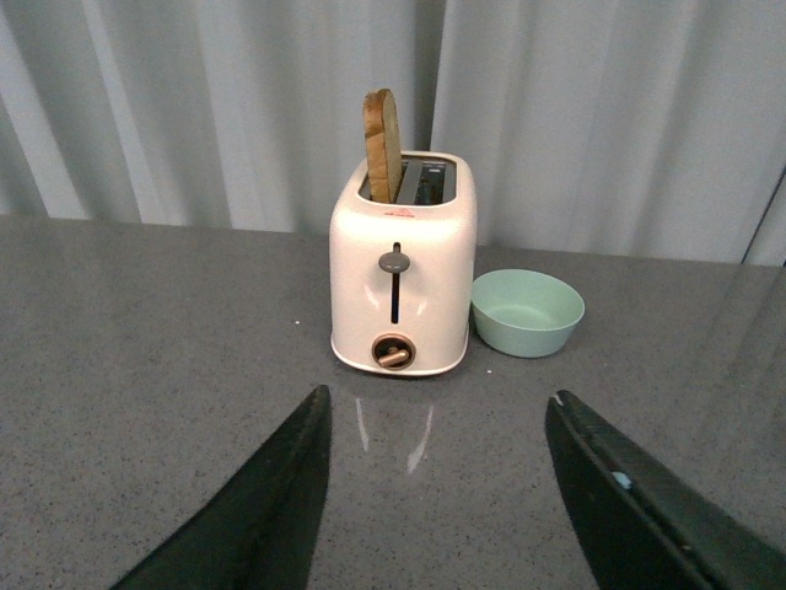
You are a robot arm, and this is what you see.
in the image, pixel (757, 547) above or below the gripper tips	below
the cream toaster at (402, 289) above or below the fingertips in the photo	above
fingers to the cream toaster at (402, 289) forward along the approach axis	10.8 inches
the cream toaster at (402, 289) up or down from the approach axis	down
